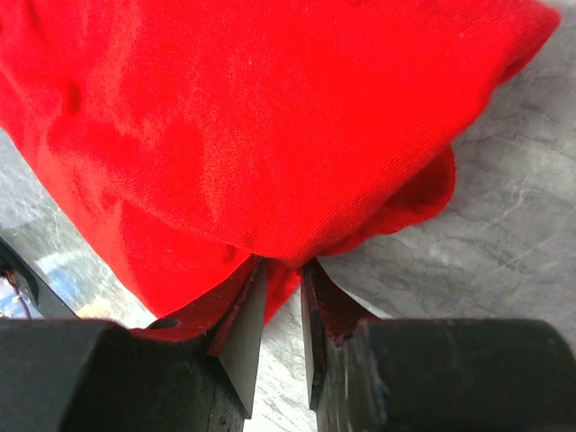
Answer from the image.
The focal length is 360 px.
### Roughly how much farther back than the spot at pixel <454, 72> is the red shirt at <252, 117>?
3.4 centimeters

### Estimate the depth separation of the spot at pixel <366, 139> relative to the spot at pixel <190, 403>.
3.7 centimeters

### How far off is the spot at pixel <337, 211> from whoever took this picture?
10.8 centimeters

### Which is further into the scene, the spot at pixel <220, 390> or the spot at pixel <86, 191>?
the spot at pixel <86, 191>

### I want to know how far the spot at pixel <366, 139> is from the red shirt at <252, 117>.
4.0 centimeters

